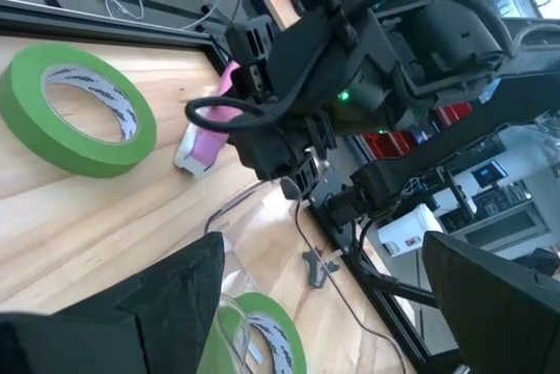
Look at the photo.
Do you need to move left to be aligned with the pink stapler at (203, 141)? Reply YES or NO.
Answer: YES
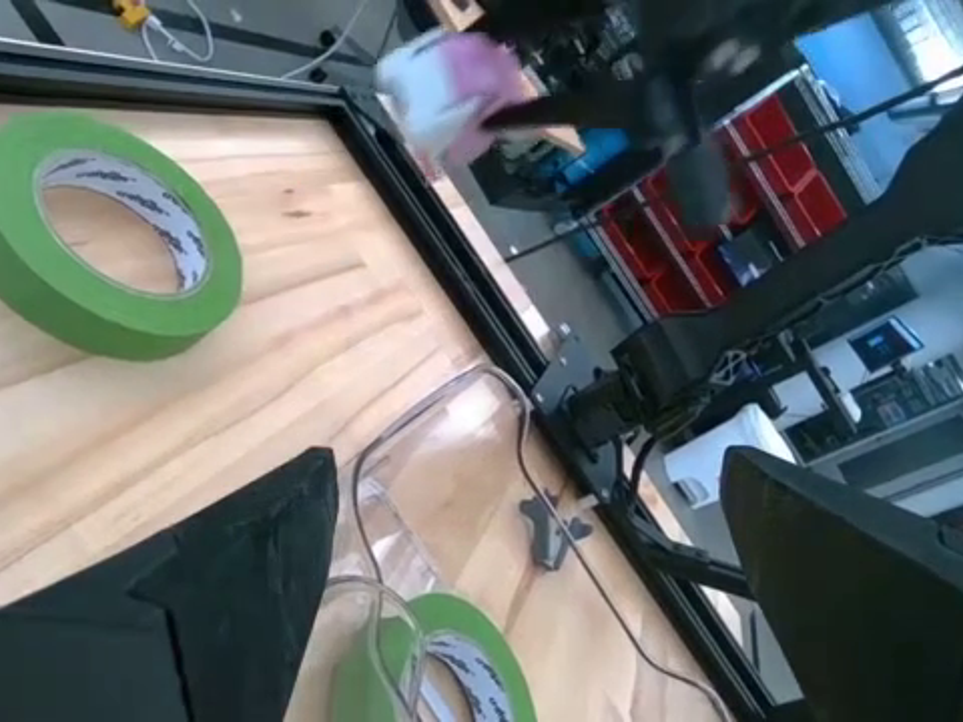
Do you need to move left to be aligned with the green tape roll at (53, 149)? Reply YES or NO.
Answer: YES
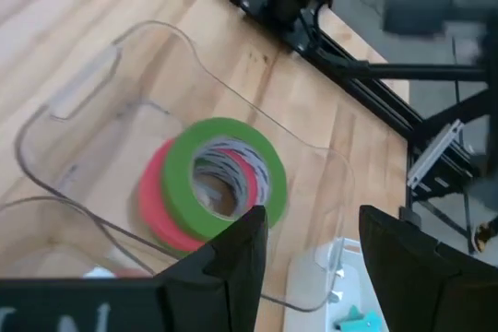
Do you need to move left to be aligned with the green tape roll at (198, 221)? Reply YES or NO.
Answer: YES
